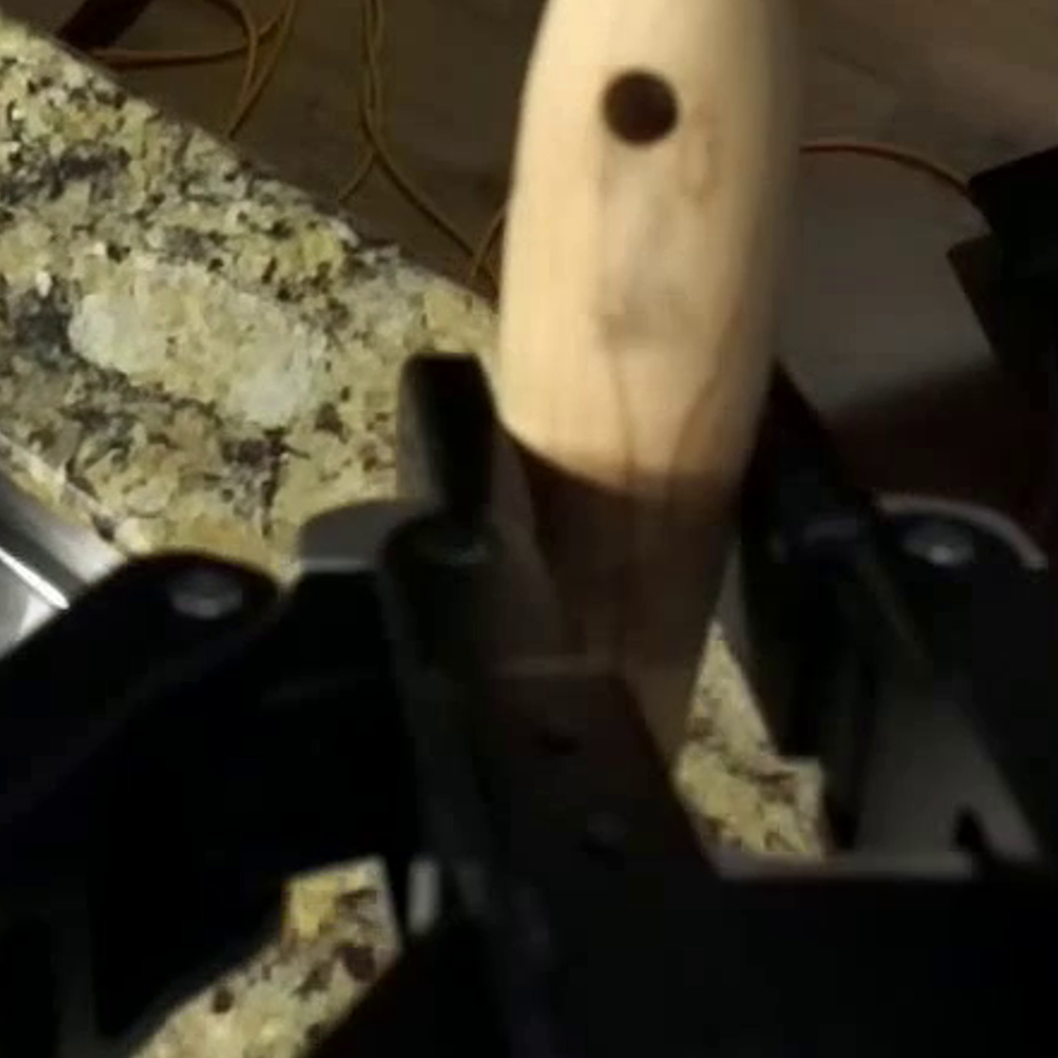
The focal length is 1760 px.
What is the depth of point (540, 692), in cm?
10.5
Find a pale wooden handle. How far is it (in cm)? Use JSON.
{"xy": [648, 221], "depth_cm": 13.6}
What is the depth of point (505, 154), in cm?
137.2
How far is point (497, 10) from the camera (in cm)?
143.0
